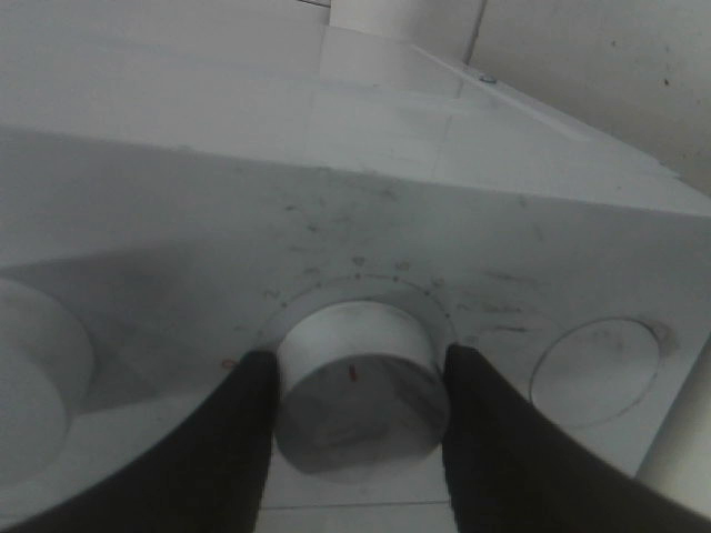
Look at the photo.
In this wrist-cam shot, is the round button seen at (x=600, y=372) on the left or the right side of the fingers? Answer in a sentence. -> The lateral correction needed for the round button seen at (x=600, y=372) is to the right.
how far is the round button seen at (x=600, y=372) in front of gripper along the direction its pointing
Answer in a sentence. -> The approach depth from the fingertips to the round button seen at (x=600, y=372) is about 0.017 m.
